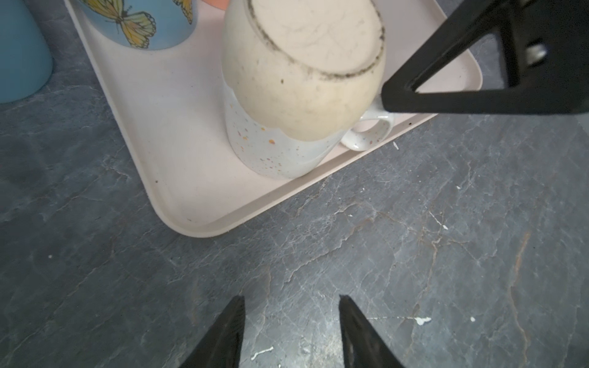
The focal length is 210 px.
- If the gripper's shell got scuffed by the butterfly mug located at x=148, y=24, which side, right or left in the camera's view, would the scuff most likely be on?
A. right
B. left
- B
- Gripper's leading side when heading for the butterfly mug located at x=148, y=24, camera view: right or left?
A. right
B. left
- B
